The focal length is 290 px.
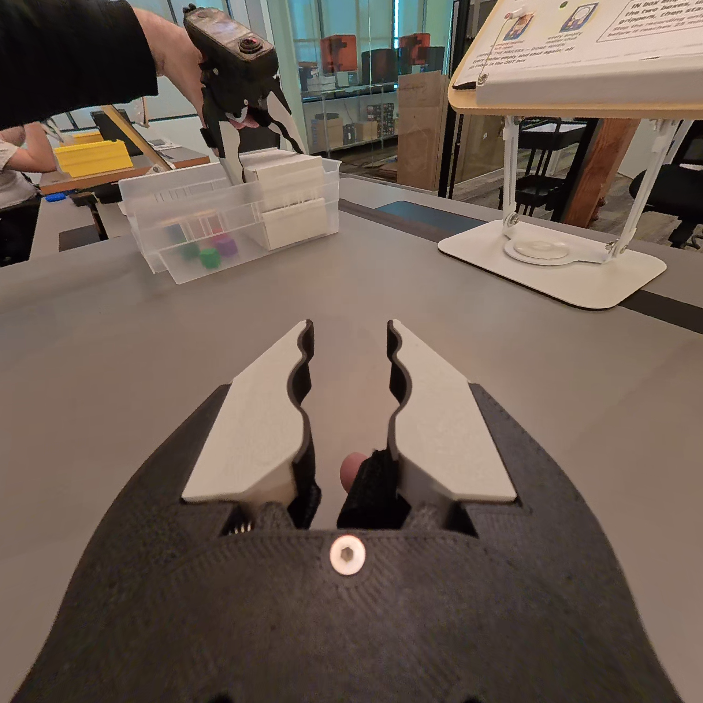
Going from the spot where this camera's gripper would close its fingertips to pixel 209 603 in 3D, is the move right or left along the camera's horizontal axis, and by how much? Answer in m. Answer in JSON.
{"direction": "left", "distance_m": 0.022}

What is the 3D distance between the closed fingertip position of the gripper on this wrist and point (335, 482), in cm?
10.4

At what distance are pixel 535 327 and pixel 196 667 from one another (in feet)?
1.05

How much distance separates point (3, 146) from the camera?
4.233 feet

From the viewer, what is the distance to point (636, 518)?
15.8cm

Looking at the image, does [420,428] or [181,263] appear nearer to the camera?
[420,428]

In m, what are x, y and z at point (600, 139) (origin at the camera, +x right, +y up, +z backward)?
(1.598, 1.363, -1.894)

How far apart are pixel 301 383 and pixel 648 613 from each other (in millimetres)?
185

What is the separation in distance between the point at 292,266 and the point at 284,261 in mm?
23

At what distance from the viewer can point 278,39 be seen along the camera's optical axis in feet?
12.81

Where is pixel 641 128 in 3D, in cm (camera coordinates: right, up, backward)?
(273.7, 210.1, -278.2)

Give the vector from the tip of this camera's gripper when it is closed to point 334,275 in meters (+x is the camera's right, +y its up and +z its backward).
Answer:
(-0.023, 0.086, -0.238)

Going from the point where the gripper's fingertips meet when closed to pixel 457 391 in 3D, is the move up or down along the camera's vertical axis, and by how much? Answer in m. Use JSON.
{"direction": "down", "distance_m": 0.027}

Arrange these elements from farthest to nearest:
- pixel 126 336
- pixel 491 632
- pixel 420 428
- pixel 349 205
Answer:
pixel 349 205
pixel 126 336
pixel 420 428
pixel 491 632

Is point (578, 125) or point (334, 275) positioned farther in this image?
point (578, 125)

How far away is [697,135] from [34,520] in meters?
2.42

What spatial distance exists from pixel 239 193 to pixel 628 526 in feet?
1.55

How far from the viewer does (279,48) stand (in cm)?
396.2

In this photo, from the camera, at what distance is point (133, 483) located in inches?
2.51

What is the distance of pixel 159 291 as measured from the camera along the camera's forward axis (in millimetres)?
392

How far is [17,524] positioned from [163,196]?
0.49m

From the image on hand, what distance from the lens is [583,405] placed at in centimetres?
21.4

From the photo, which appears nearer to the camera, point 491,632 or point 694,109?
point 491,632

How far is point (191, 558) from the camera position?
4.9 cm

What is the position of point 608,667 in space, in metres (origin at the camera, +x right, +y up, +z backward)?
(0.034, -0.042, -0.039)

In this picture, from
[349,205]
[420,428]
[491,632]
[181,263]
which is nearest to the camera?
[491,632]

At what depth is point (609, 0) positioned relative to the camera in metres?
0.26
